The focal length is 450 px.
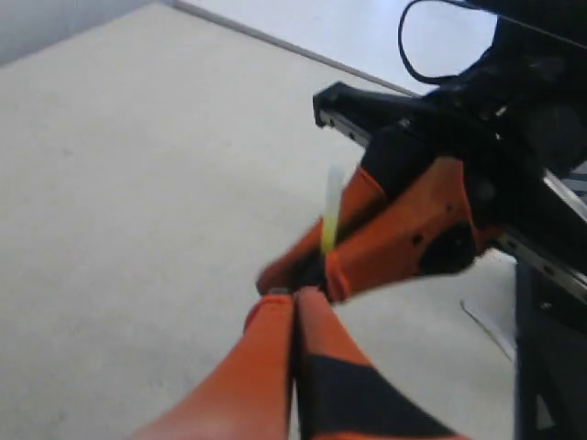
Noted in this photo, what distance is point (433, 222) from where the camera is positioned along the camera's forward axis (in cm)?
17.0

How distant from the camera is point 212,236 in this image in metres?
0.445

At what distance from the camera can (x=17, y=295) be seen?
1.163 feet

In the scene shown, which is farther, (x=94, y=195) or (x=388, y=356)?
(x=94, y=195)

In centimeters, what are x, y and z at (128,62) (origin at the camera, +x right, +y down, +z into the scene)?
(-23.0, -19.2, 64.0)

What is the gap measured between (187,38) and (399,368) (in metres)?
0.595

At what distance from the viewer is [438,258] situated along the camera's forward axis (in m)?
0.176

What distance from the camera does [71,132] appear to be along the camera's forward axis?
0.506 metres

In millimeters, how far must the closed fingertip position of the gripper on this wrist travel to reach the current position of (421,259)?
72

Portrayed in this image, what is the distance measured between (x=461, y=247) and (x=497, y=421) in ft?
0.952

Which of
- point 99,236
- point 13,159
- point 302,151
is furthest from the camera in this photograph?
point 302,151

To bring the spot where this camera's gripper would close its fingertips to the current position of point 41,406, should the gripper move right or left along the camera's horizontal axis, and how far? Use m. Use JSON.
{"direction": "left", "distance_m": 0.168}

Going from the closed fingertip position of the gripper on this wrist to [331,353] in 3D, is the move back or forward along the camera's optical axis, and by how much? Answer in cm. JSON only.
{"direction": "back", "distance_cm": 3.6}

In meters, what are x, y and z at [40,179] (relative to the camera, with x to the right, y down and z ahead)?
(-0.246, -0.020, 0.447)

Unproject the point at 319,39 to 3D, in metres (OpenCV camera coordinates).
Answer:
(0.049, -0.283, 0.803)

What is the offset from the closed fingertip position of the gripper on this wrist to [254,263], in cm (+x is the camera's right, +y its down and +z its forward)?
(-3.8, 3.0, 31.5)

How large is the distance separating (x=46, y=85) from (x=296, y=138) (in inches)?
12.44

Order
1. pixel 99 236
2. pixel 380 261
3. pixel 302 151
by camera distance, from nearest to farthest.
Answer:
1. pixel 380 261
2. pixel 99 236
3. pixel 302 151

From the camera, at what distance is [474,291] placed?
0.487m

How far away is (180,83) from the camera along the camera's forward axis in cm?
63.1

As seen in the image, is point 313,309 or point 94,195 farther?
point 94,195

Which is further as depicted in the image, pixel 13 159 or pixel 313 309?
pixel 13 159

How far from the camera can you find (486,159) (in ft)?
0.587

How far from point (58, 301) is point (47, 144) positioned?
0.201 metres

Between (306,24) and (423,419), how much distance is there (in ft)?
2.807

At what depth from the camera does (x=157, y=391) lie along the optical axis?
32.8 centimetres

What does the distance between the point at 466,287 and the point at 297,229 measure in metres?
0.192
